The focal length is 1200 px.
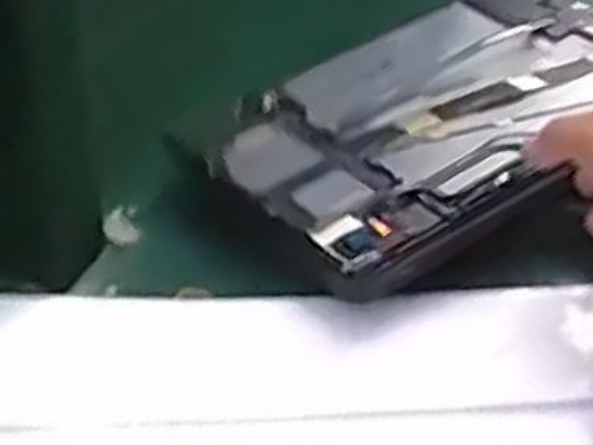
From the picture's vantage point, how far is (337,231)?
517 mm

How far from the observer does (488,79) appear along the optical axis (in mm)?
649

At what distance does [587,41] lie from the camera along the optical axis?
639 millimetres

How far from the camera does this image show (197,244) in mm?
553

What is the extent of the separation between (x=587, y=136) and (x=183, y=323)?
0.189m

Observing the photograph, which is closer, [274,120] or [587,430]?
[587,430]

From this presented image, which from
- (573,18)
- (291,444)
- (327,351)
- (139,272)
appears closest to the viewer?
(291,444)

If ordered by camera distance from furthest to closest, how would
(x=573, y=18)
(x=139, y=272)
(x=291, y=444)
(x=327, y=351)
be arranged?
(x=573, y=18)
(x=139, y=272)
(x=327, y=351)
(x=291, y=444)

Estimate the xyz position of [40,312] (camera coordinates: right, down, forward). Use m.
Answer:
(-0.109, 0.038, 0.513)

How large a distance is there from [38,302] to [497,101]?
9.72 inches

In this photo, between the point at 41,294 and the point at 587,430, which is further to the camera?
the point at 41,294

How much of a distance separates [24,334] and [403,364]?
15.7 centimetres

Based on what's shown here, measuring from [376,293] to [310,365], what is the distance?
43mm

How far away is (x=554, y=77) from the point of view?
63.3cm

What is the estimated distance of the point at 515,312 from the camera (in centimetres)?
52.7

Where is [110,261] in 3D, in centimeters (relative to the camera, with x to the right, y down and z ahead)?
(-8.8, 1.9, 57.3)

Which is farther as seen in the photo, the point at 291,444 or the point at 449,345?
the point at 449,345

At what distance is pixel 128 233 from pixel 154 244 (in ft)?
0.049

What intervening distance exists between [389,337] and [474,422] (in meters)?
0.062

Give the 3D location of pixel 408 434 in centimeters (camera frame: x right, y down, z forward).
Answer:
(4.3, 8.1, 46.3)

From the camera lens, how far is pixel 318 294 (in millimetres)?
522

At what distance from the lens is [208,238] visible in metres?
0.549

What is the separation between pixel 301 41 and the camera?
4.720ft
